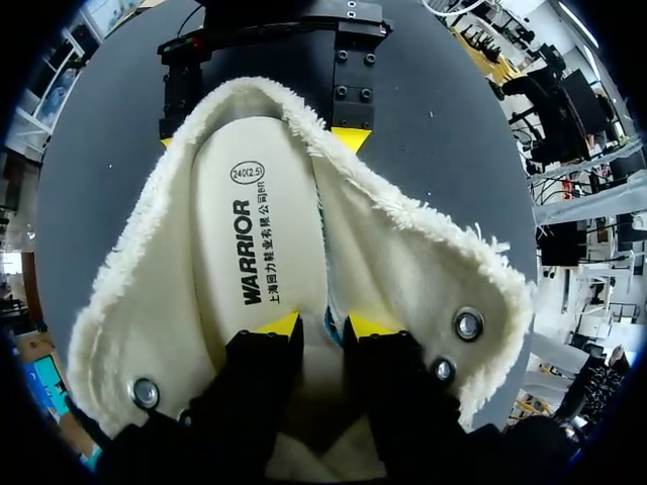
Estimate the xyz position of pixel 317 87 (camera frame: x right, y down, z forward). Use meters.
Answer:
(-0.006, -0.109, 0.127)

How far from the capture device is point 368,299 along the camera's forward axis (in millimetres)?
90

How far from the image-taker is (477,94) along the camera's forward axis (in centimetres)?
15.6

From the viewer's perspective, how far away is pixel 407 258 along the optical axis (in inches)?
2.68

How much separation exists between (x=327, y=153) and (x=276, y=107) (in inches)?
1.48

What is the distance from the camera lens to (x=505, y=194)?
14.9 cm

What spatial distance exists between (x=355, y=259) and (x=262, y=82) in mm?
93

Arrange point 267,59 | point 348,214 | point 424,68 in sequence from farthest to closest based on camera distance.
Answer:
point 424,68 → point 267,59 → point 348,214

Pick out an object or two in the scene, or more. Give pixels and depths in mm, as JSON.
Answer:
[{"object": "insole", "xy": [253, 232], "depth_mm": 92}]

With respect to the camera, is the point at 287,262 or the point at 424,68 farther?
the point at 424,68

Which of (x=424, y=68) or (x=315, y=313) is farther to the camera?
(x=424, y=68)

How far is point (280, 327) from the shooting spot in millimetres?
84

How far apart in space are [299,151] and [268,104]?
0.029m

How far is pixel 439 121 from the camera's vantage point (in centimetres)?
14.1

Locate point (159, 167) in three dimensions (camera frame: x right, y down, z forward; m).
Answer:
(-0.067, -0.028, 0.064)

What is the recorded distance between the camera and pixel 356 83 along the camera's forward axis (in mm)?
84

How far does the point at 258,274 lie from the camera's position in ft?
0.303

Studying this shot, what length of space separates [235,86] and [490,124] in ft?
0.783
